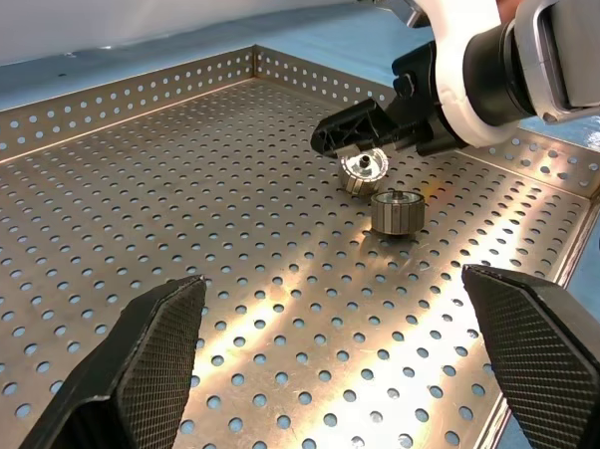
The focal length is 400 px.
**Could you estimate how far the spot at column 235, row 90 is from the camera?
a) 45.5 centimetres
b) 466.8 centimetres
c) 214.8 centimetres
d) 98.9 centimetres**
a

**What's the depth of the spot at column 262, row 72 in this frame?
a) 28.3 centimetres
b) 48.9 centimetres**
b

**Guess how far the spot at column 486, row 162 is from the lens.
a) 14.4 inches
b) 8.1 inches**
a

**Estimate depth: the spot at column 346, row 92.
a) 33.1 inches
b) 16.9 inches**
b

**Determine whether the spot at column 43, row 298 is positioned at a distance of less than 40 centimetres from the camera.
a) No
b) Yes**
b

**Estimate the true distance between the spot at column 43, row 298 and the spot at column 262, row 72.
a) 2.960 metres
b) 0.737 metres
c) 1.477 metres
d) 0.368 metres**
d

